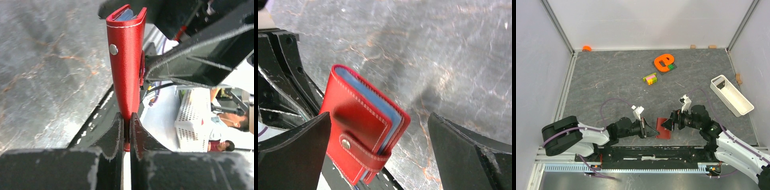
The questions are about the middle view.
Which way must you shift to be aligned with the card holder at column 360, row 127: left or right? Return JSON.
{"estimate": "left"}

